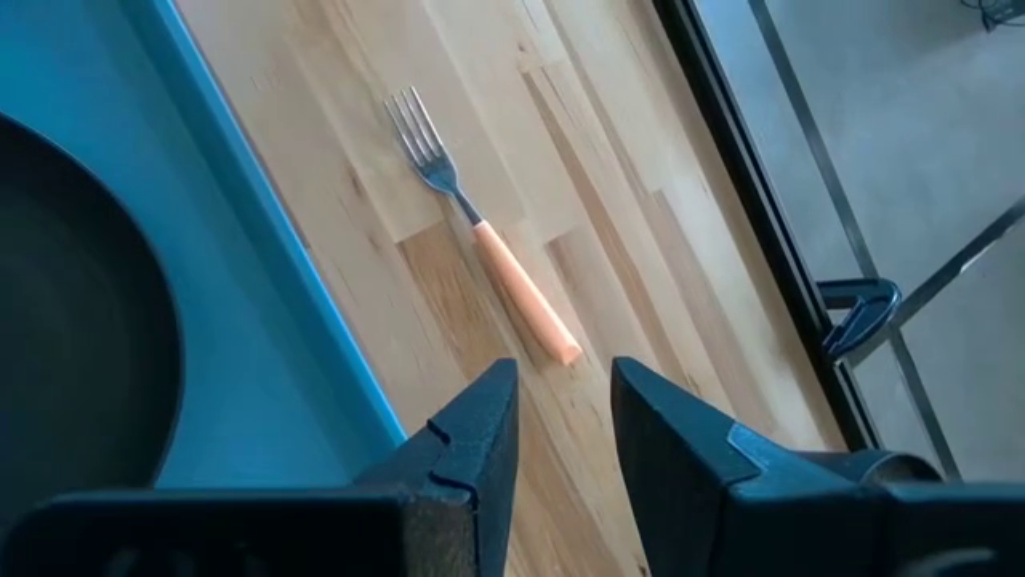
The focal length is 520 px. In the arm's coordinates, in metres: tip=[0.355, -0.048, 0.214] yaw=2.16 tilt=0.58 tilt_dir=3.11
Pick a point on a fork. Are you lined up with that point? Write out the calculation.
Fork: pixel (414, 127)
Spot straight below the gripper: (407, 355)
Error right in the image ≈ 0.001 m
Error up in the image ≈ 0.145 m
Image right, in the arm's axes = (cos(yaw), sin(yaw)) = (cos(2.16), sin(2.16)) = (-0.556, 0.831)
Image up, in the arm's axes = (-sin(yaw), cos(yaw)) = (-0.831, -0.556)
Move = error right * image right + error up * image up = 0.001 * (-0.556, 0.831) + 0.145 * (-0.831, -0.556) = (-0.121, -0.080) m
Goal = tip + move = (0.355, -0.048) + (-0.121, -0.080) = (0.234, -0.128) m
Length of the move = sqrt((-0.121)^2 + (-0.080)^2) = 0.145 m
Lined up (within 0.02 m)? 0.145 >= 0.02, so no
